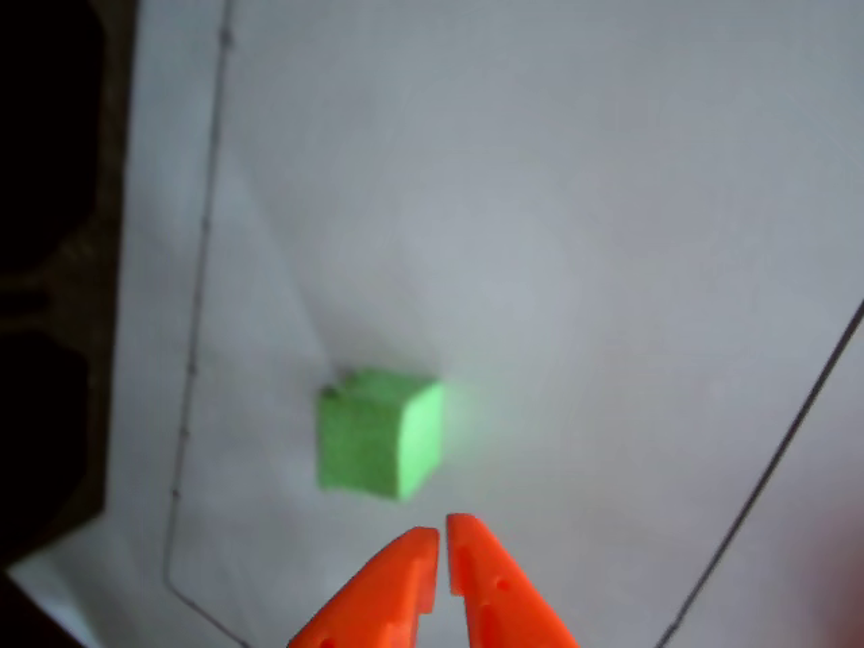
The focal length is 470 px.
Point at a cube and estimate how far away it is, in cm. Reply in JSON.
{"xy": [378, 435], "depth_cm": 15.0}
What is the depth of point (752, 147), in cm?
12.5
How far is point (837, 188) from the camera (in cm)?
11.7
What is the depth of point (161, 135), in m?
0.198
